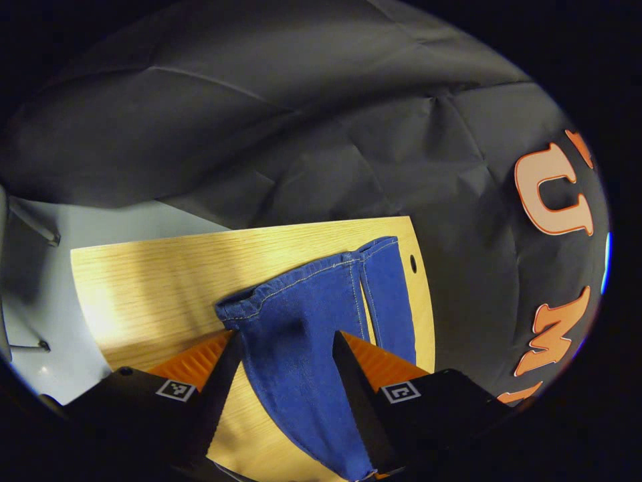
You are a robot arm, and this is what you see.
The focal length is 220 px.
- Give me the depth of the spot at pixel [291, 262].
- 219 millimetres
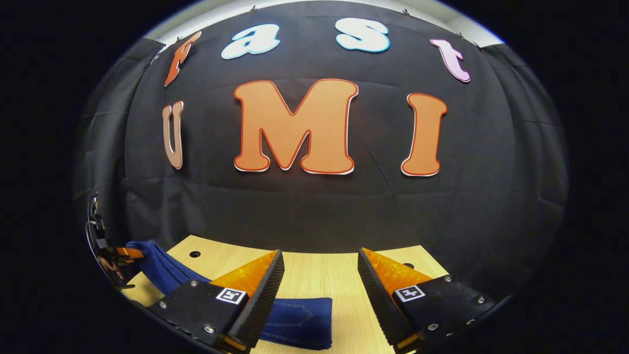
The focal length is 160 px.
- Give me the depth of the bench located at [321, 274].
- 440 millimetres
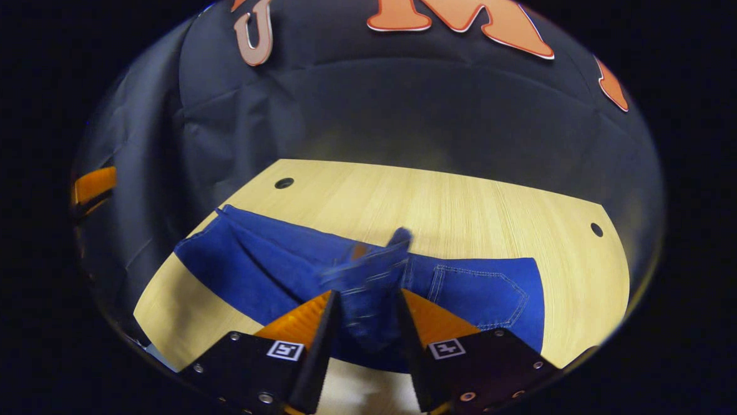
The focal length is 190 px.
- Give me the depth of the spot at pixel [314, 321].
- 89 millimetres
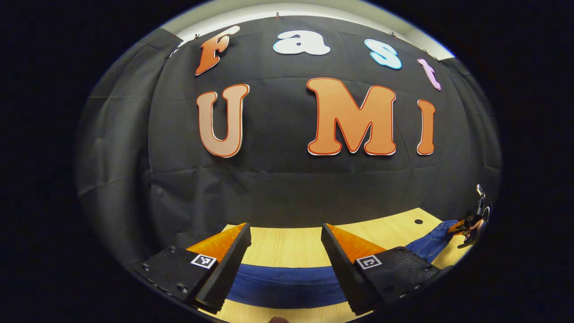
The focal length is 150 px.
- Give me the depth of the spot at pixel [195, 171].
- 639 millimetres
